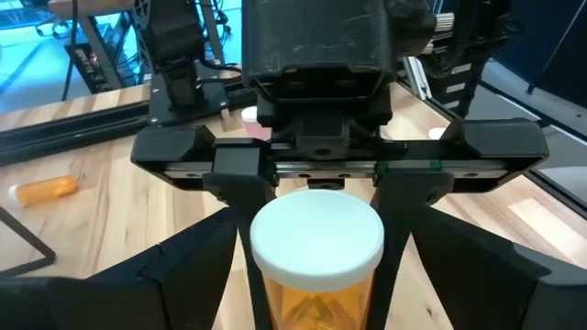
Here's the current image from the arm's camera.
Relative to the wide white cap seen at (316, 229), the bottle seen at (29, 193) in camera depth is farther.
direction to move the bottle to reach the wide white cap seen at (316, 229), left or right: right
